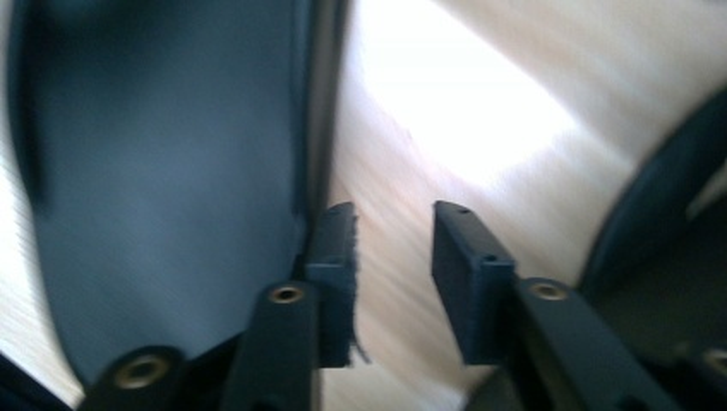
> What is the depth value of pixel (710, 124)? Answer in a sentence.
Its depth is about 156 mm.
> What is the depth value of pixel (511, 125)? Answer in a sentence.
Its depth is about 151 mm.
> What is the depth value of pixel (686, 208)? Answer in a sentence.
Its depth is about 154 mm.
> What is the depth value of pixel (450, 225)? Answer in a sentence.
Its depth is about 90 mm.
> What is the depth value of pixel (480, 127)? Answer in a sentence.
Its depth is about 150 mm.
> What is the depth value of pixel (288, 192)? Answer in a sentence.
Its depth is about 127 mm.
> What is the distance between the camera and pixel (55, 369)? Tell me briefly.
About 136 mm from the camera.
